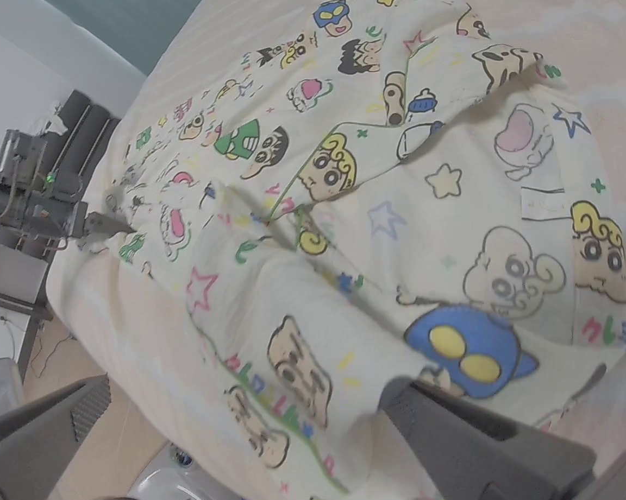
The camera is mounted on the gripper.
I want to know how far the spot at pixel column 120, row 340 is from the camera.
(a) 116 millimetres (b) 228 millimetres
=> (b)
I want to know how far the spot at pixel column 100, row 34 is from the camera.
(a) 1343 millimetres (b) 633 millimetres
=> (a)
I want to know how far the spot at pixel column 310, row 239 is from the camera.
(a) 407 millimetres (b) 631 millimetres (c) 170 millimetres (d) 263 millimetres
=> (c)
